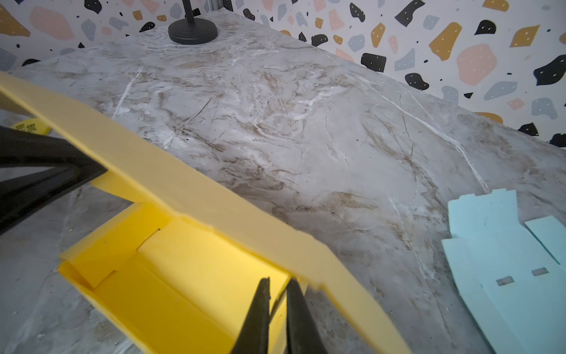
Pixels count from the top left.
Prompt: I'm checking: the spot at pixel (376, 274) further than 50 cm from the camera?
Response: No.

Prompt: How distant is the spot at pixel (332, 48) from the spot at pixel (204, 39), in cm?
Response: Approx. 31.0 cm.

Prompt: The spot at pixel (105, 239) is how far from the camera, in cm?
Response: Approx. 16.3 cm.

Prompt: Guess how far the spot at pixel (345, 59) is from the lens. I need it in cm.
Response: Approx. 46.0 cm.

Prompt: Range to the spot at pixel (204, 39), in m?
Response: Approx. 0.469 m.

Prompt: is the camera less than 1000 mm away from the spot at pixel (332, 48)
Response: Yes.

